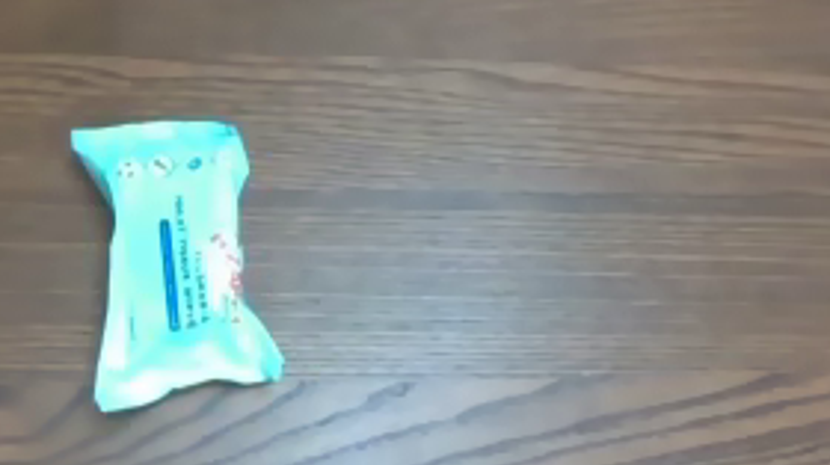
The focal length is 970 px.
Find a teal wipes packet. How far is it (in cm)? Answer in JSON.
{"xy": [185, 339], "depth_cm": 39.8}
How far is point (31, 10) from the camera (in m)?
0.487
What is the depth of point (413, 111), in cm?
49.1
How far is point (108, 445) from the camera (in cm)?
41.0
